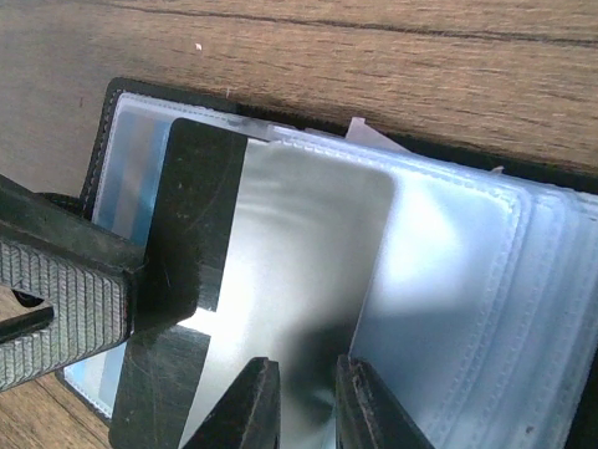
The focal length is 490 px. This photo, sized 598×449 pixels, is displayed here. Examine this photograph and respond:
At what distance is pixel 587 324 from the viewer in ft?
0.240

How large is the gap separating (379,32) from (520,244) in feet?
0.184

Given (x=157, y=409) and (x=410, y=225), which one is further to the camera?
(x=157, y=409)

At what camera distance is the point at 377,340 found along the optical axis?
9.4 cm

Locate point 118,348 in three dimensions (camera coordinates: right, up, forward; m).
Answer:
(-0.051, -0.035, 0.137)

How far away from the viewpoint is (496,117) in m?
0.091

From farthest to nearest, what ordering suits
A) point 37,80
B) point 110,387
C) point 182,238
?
point 37,80, point 110,387, point 182,238

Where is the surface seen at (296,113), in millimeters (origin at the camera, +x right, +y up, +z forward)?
(-1, 27, 117)

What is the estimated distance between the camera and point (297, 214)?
101 millimetres

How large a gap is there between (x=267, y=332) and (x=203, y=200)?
3.4 cm

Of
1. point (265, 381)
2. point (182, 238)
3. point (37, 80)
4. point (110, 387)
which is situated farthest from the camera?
point (37, 80)

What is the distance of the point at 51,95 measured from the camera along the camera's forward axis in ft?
0.589

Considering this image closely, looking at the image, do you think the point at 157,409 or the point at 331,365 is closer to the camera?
the point at 331,365

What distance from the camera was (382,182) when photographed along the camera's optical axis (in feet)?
0.303

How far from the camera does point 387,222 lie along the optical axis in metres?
0.092

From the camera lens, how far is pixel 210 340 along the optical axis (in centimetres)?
11.5

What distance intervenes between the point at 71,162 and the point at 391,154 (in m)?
0.126

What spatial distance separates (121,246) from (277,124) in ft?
0.168

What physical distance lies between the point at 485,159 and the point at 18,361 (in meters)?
0.103

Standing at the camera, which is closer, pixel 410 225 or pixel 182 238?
pixel 410 225

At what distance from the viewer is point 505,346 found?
79 mm

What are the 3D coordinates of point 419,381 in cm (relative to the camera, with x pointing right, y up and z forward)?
(2.2, -2.8, 8.8)

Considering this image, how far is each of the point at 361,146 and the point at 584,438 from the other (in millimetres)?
63
